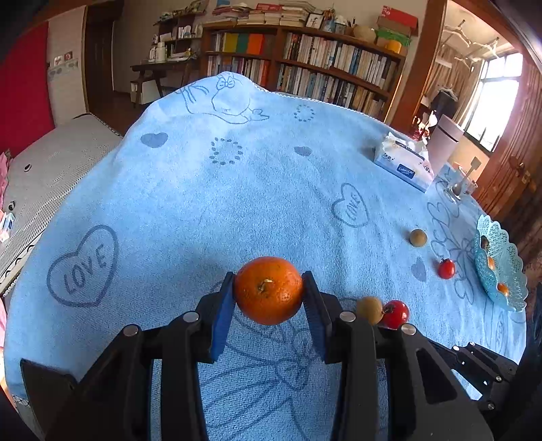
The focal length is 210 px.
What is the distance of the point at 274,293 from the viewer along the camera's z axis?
0.101 meters

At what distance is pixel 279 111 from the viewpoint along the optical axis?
1.350 ft

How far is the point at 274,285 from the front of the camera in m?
0.101

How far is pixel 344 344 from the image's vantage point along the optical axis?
0.218 ft

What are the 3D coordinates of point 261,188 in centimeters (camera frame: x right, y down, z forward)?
(-0.9, -4.3, 24.9)

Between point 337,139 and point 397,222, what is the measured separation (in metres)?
0.212

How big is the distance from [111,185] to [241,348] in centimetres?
18.7

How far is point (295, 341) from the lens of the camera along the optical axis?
0.145 metres

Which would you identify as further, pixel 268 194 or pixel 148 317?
pixel 268 194

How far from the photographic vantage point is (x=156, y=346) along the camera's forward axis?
0.201 ft

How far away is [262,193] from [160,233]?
0.409 feet

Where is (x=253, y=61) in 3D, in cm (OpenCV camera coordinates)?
(-11.9, -125.0, 125.7)

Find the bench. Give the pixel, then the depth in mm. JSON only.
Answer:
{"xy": [210, 210], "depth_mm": 211}

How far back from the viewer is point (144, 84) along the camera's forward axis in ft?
6.299

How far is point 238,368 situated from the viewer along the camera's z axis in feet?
0.404

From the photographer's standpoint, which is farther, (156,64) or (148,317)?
(156,64)

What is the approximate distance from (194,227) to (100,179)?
11.9cm
